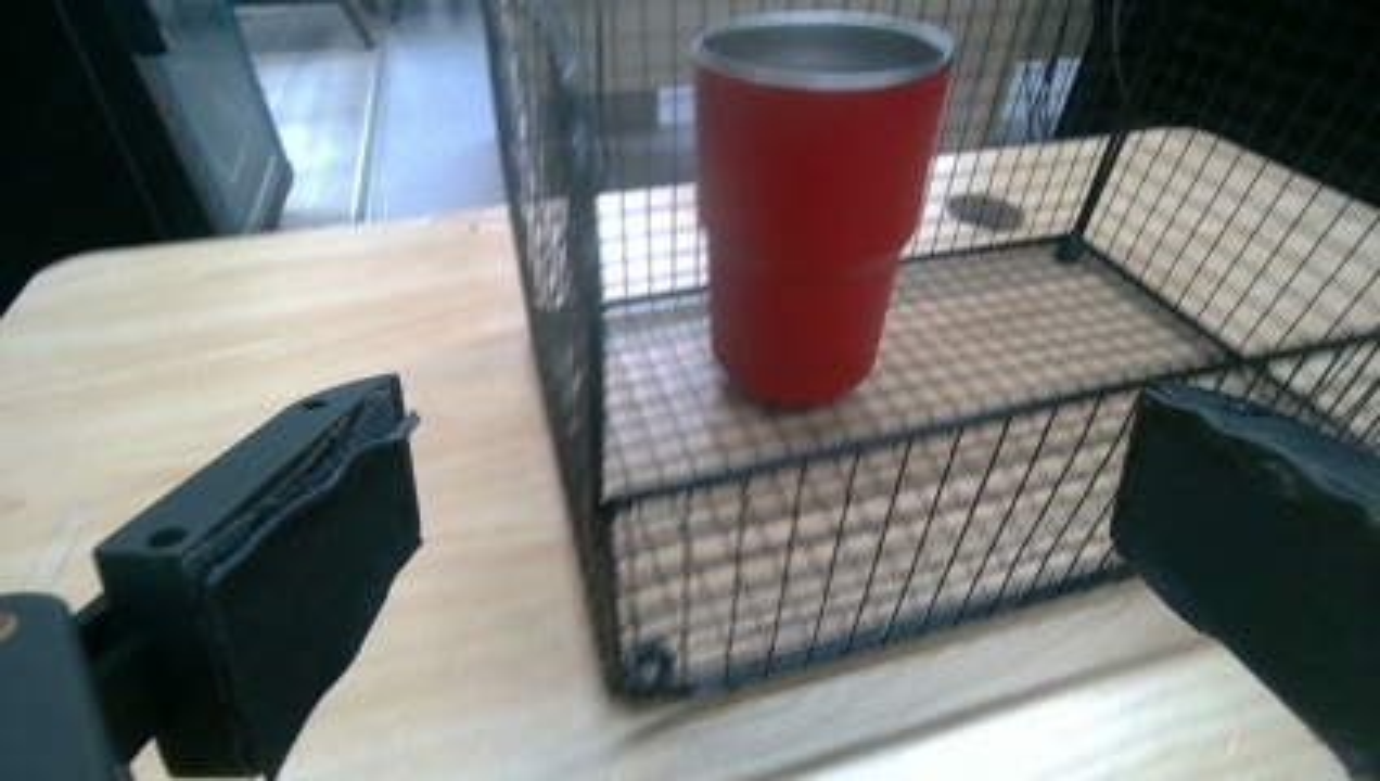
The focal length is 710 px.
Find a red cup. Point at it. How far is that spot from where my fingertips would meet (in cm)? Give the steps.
Where the fingertips would meet: pixel (753, 403), depth ~ 11.2 cm
Red cup: pixel (821, 82), depth ~ 20.0 cm
Ahead = object depth - fingertip depth = 20.0 - 11.2 = 8.8 cm
Right of the fingertips ~ 2.8 cm
Down from the fingertips ~ -9.0 cm
Total distance = sqrt(ahead**2 + right**2 + down**2) = sqrt(8.8**2 + 2.8**2 + (-9.0)**2) = 12.9 cm
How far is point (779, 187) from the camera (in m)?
0.221
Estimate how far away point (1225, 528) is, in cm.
7.0
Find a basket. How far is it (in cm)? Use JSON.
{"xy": [1144, 248], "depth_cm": 42.8}
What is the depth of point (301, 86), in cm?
233.9
